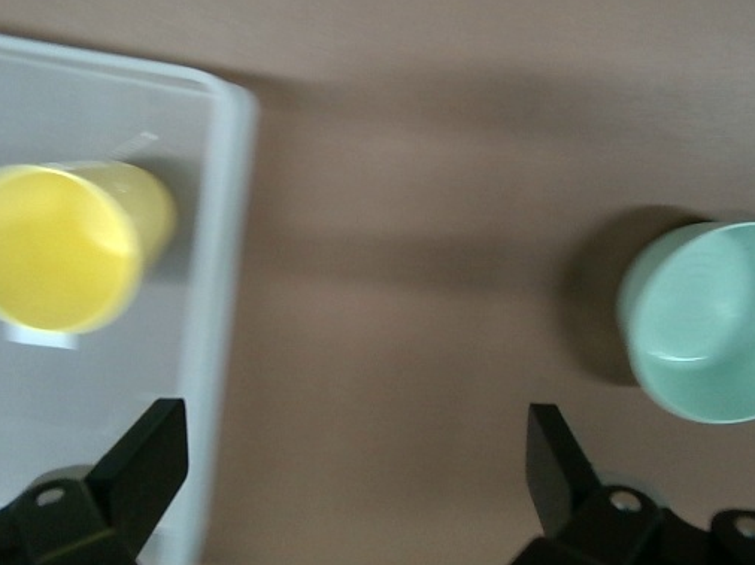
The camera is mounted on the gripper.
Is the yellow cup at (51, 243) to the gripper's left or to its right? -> left
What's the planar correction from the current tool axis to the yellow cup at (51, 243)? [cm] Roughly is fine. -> left 17cm, then up 4cm
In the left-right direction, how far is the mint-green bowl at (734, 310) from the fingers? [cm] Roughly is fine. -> right 22cm
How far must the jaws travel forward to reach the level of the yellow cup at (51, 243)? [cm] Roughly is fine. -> 14cm
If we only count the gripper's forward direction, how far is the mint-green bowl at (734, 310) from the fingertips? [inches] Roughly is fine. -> 8in
